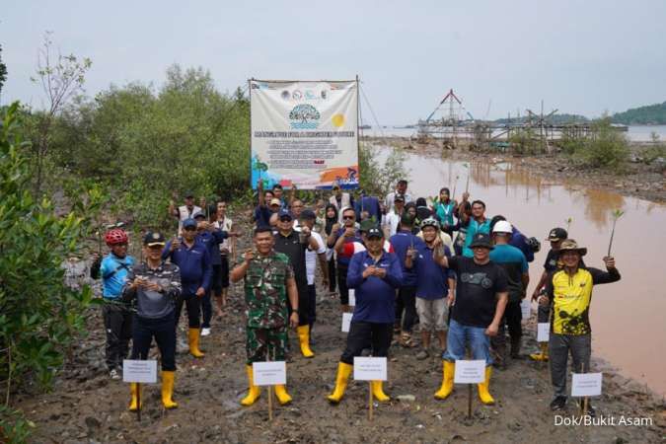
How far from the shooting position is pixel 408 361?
6793 millimetres

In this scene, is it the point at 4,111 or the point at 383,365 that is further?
the point at 383,365

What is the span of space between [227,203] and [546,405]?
44.0 feet

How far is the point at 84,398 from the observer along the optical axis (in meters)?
5.81

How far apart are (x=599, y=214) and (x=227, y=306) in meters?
16.6

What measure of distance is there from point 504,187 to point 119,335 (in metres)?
26.3

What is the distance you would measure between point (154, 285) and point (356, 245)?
2.93m

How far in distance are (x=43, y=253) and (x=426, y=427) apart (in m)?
3.63

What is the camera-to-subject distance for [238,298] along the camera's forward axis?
9.59m

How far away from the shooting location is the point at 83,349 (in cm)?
730

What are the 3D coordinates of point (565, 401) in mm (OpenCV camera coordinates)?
(2314, 1780, 5551)

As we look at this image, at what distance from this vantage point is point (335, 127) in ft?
38.4

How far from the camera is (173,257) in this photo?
21.4ft

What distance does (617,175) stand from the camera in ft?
97.3

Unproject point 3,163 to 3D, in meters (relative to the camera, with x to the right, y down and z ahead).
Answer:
(-2.31, -0.41, 3.91)

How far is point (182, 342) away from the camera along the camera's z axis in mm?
7461

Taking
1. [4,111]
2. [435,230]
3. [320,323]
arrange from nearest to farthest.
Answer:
1. [4,111]
2. [435,230]
3. [320,323]

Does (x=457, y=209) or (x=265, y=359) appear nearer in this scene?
(x=265, y=359)

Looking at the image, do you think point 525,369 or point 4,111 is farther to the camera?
point 525,369

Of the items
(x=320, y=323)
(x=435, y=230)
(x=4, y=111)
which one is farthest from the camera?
(x=320, y=323)

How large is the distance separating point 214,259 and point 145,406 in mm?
2735

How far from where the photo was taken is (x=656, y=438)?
5.24 meters

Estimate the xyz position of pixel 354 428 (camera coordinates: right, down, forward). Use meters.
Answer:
(0.20, 1.94, 5.23)
